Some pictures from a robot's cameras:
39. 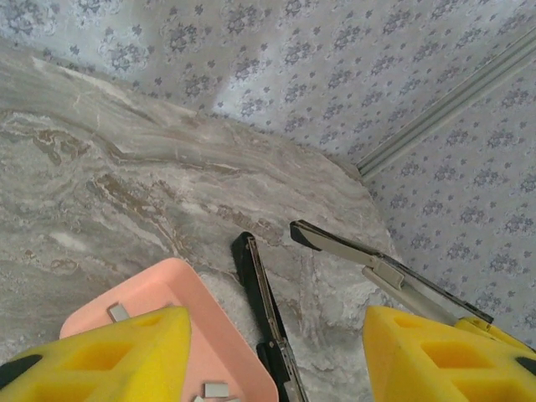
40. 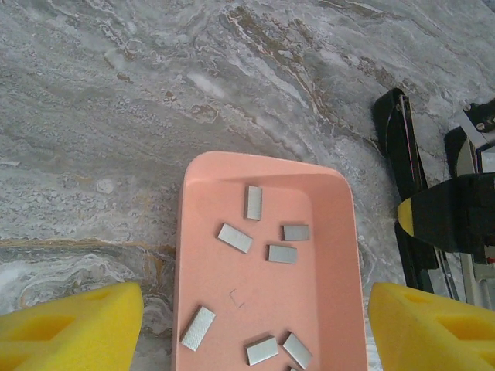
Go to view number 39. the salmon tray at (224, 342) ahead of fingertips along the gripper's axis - 173 mm.
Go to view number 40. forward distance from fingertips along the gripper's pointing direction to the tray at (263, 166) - 134 mm.
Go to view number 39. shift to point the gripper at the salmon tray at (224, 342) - Left: 52 mm, down: 205 mm.
